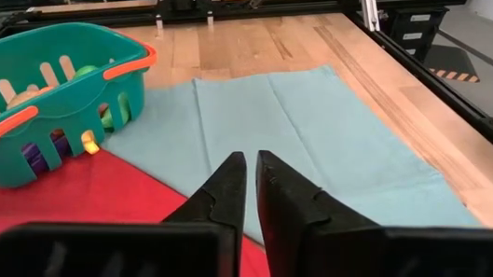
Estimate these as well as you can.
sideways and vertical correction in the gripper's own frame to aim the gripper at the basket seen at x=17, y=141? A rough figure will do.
20 cm to the left, 6 cm down.

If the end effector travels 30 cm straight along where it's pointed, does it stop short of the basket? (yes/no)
No.

